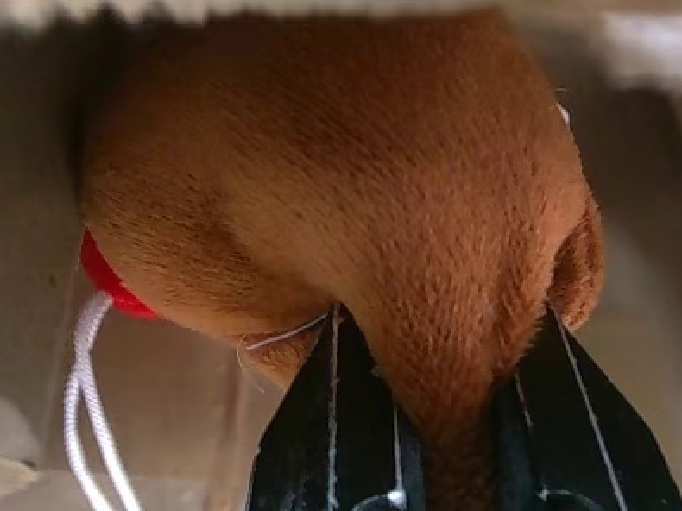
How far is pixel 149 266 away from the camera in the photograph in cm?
9.1

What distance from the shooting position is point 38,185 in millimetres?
96

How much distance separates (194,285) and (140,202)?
0.01 m

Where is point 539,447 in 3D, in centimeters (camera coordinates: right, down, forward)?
(1.8, 1.7, 6.2)

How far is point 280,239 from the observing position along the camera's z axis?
7.3cm

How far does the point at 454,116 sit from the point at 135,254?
48 mm

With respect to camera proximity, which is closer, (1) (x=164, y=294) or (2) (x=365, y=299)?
(2) (x=365, y=299)

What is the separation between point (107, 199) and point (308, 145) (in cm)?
3.7

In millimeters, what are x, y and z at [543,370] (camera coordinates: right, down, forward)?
(20, 11, 67)

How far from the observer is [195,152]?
78mm

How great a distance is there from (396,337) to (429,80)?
26 millimetres

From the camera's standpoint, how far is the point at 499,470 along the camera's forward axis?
66 mm

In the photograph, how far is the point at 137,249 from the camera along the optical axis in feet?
0.30

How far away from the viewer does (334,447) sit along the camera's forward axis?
0.06 metres

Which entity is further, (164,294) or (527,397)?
(164,294)

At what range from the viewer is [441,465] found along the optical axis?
68 millimetres

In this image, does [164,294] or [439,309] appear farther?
[164,294]

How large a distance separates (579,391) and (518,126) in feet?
0.09

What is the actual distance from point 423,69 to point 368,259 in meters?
0.02

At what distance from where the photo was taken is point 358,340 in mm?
71

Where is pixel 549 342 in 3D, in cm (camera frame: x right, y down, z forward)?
(2.2, 0.9, 7.0)
